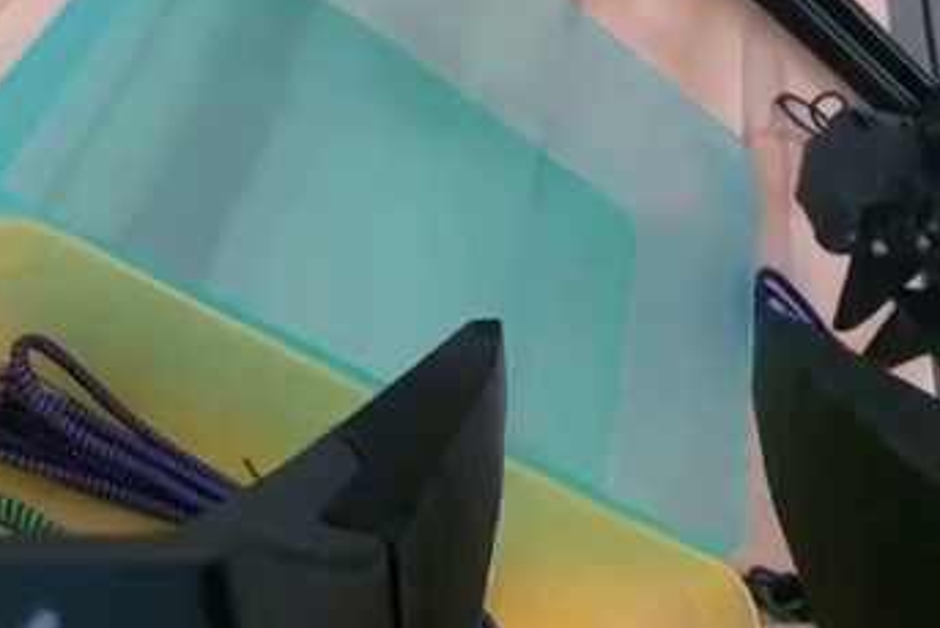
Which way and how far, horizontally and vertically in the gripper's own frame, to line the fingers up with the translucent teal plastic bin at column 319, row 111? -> Left by 10.0 cm, then down by 2.4 cm
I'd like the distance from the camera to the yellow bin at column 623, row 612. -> 31.5 cm
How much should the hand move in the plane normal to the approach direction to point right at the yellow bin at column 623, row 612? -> Right by 1.4 cm, then down by 18.7 cm
